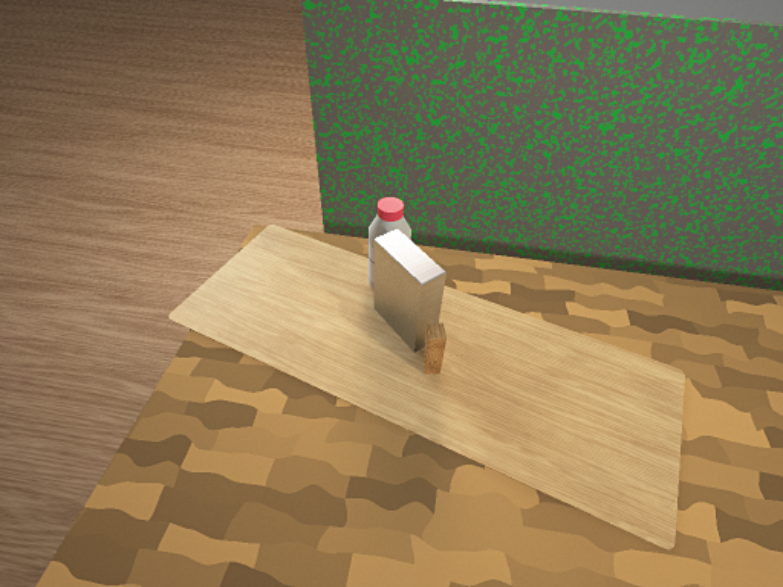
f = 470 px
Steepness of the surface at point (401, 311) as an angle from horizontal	90 degrees
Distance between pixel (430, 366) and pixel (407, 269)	0.11 m
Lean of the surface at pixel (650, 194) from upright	0 degrees
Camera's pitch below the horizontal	46 degrees
